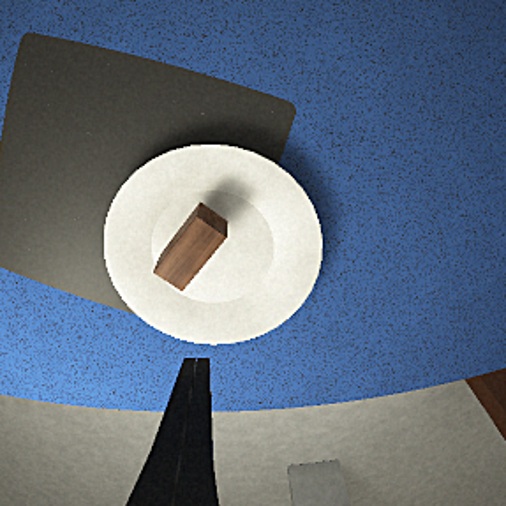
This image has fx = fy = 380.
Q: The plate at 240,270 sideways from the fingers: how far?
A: right: 1.1 cm
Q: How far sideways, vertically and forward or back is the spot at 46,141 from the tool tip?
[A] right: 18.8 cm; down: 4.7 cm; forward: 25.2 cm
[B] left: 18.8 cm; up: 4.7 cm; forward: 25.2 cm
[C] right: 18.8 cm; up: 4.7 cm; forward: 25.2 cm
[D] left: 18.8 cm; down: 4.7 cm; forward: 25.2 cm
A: B
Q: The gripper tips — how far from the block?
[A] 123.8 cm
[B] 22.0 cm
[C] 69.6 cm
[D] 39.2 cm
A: B
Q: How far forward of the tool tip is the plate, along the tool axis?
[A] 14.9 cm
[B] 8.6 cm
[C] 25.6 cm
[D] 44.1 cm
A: C
